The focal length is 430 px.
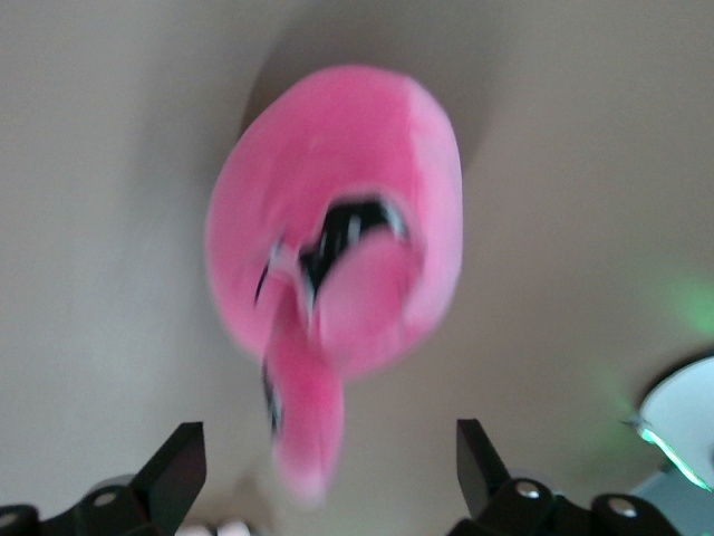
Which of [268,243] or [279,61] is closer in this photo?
[268,243]

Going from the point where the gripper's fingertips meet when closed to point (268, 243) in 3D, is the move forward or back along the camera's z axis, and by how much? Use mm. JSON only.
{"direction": "forward", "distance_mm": 33}

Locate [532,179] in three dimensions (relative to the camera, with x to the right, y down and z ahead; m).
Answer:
(0.137, -0.072, 0.341)

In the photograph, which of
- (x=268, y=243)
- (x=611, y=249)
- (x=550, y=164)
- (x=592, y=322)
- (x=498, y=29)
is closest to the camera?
(x=268, y=243)

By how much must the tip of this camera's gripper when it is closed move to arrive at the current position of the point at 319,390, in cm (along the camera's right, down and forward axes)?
(-0.5, -1.1, 1.1)

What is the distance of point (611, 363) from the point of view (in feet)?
1.668

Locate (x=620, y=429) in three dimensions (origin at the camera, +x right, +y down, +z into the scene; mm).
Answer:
(372, 227, 610)

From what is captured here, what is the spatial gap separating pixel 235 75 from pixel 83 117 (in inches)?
3.83

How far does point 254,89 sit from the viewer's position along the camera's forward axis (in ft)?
0.884

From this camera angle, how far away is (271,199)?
0.202m

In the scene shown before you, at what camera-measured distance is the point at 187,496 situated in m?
0.135

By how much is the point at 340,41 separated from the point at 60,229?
0.231 meters

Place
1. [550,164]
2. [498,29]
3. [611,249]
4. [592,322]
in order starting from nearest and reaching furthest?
[498,29], [550,164], [611,249], [592,322]

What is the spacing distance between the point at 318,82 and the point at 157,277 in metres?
0.204

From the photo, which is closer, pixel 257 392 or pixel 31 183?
pixel 31 183

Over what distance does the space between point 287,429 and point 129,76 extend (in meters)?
0.223

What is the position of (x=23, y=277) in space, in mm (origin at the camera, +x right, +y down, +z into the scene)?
(-250, 6, 319)

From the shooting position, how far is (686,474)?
51.8 cm

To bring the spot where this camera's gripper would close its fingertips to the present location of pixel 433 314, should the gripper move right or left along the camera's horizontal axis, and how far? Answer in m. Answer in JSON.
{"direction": "right", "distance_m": 0.052}

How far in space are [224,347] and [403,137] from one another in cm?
27.2

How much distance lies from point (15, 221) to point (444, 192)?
289 millimetres

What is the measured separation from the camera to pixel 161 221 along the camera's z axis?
1.018 ft

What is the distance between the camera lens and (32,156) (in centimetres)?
27.1

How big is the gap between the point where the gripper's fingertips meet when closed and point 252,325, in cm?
7.2

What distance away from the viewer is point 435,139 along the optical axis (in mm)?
221

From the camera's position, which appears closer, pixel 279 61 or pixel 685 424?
pixel 279 61

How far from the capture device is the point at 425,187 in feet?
0.651
